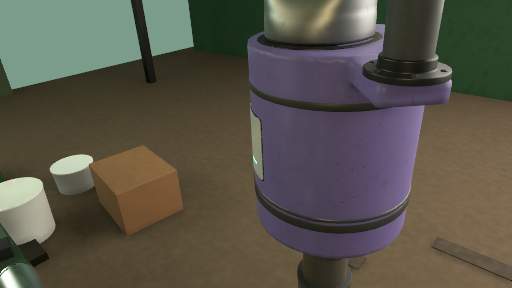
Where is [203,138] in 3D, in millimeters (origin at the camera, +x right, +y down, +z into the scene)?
(-481, -50, 3232)

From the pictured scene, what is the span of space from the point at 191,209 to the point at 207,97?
2.208 m

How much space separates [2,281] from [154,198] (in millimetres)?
1528

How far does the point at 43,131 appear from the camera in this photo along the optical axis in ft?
11.672

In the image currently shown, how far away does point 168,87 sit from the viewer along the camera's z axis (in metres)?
4.694

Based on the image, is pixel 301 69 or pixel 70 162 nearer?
pixel 301 69

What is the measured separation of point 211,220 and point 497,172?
2.028m

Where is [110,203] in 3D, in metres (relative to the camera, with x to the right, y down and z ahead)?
(-0.878, 0.359, 2.131)

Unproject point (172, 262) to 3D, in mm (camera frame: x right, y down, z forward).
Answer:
(-444, 630, 1878)

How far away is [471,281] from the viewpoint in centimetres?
167.7

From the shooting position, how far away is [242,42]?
590.8cm

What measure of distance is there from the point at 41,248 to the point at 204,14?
5.201m

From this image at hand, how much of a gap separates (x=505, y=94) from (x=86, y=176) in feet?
13.303

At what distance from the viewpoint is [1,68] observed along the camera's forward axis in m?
4.562

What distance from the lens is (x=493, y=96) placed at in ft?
12.349

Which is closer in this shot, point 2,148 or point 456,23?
point 2,148

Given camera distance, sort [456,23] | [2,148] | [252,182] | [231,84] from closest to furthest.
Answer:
[252,182], [2,148], [456,23], [231,84]

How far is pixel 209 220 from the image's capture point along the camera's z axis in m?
2.176

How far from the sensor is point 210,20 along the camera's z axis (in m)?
6.228

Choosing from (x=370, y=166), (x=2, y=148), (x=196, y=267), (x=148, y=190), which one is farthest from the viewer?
(x=2, y=148)

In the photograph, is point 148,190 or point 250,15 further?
point 250,15

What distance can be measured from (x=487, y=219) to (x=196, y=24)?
18.794 ft

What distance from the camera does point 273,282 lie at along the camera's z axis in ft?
5.669
